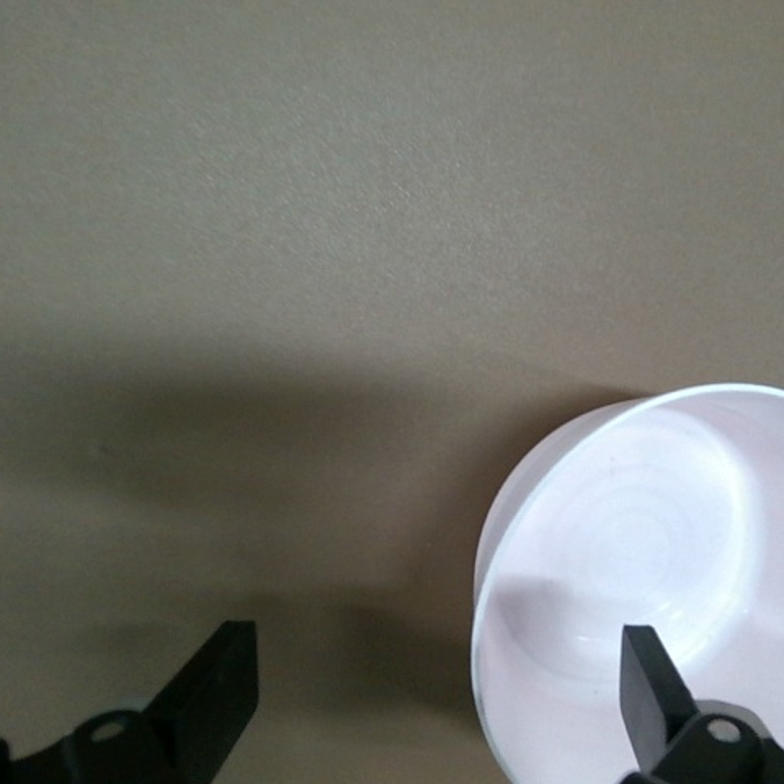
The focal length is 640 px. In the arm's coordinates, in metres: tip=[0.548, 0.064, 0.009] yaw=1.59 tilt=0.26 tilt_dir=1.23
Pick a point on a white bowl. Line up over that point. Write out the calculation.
White bowl: pixel (724, 515)
Where the gripper would land: (429, 606)
Error right in the picture ≈ 0.091 m
Error up in the picture ≈ 0.019 m
Picture right, in the arm's axes = (cos(yaw), sin(yaw)) = (cos(1.59), sin(1.59)) = (-0.019, 1.000)
Picture up, in the arm's axes = (-sin(yaw), cos(yaw)) = (-1.000, -0.019)
Move = error right × picture right + error up × picture up = 0.091 × (-0.019, 1.000) + 0.019 × (-1.000, -0.019) = (-0.021, 0.091) m
Target = tip + move = (0.548, 0.064) + (-0.021, 0.091) = (0.527, 0.155) m
Distance to move = √((-0.021)² + 0.091²) = 0.093 m
Lined up before the move (within 0.02 m)? 0.093 ≥ 0.02, so no
